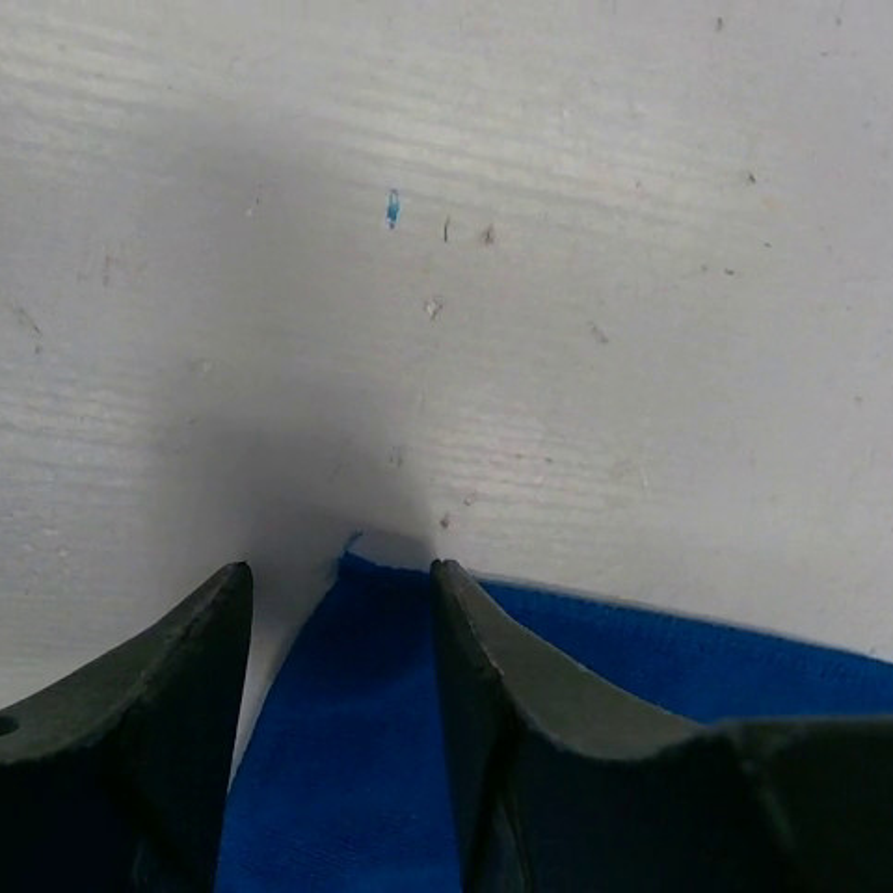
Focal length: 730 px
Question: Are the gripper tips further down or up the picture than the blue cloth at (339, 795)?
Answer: up

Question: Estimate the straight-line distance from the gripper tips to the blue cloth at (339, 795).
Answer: 6.2cm

